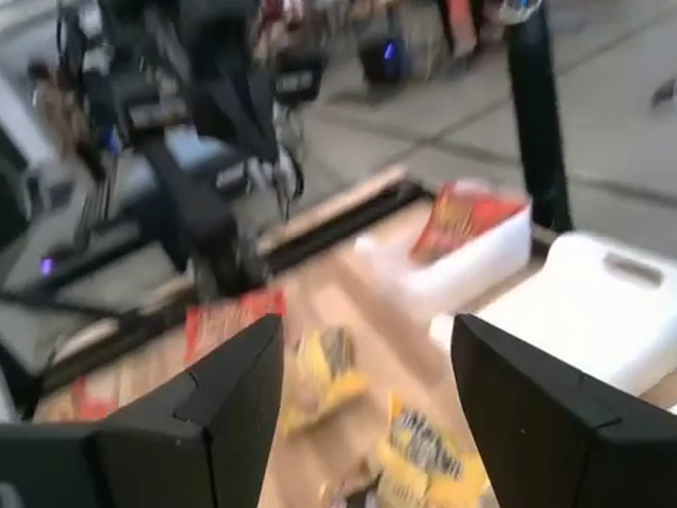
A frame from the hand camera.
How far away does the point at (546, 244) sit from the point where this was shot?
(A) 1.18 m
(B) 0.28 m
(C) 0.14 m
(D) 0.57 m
D
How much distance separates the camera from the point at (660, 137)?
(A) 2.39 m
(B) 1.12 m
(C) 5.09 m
A
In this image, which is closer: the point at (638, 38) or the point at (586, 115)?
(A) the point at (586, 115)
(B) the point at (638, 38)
A
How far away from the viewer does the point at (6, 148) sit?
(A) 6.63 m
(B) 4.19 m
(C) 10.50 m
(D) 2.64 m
B
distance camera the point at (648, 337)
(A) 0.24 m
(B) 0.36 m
B
